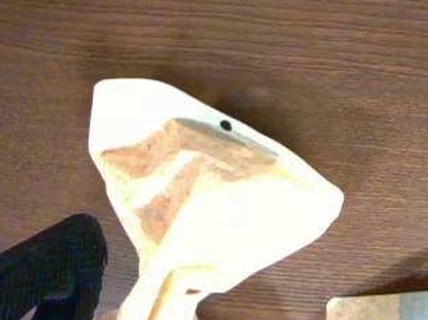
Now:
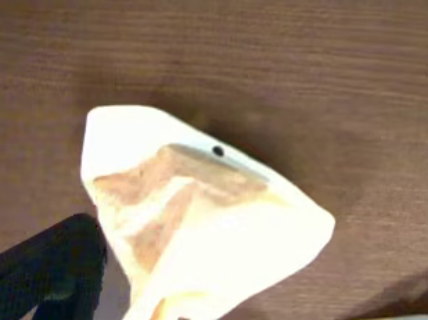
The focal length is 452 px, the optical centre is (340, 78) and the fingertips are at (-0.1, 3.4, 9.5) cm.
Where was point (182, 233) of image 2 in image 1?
[189, 206]
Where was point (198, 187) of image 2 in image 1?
[206, 161]
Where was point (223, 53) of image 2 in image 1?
[230, 27]
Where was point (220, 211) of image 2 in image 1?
[228, 185]
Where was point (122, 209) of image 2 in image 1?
[130, 182]
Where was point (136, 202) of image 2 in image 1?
[144, 176]
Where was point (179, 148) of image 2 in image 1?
[186, 122]
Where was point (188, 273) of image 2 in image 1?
[196, 246]
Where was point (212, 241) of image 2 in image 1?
[220, 215]
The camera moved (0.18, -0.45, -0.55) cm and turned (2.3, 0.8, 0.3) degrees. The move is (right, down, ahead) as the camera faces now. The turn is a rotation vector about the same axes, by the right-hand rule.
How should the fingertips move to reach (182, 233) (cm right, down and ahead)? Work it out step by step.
Same point in image 1: (189, 206)
Lens distortion: small
With the camera's turn undone = (189, 206) rotated by (-2.3, -0.8, -0.3) degrees = (181, 227)
Disparity in y = 227 - 233 = -6 px, too small to triangulate
Estimated depth: about 22.8 cm
Right of the camera: about -8.1 cm
Down from the camera: about 7.9 cm
From the fingertips = (right, down, depth) - fingertips = (-8.1, 7.9, 22.8) - (-0.1, 3.4, 9.5) = (-8.0, 4.5, 13.3) cm
Between the fingers? no
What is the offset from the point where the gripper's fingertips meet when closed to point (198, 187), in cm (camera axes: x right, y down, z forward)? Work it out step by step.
Same point in image 1: (206, 161)
Lens distortion: small
With the camera's turn undone = (206, 161) rotated by (-2.3, -0.8, -0.3) degrees = (198, 181)
Disparity in y = 181 - 187 = -6 px, too small to triangulate
Estimated depth: about 24.3 cm
Right of the camera = (x - centre x) * depth / focal length = (198 - 340) * 24.3 / 452 = -7.6 cm
Down from the camera = (y - centre y) * depth / focal length = (187 - 78) * 24.3 / 452 = 5.9 cm
From the fingertips = (right, down, depth) - fingertips = (-7.6, 5.9, 24.3) - (-0.1, 3.4, 9.5) = (-7.5, 2.5, 14.8) cm
Between the fingers? no
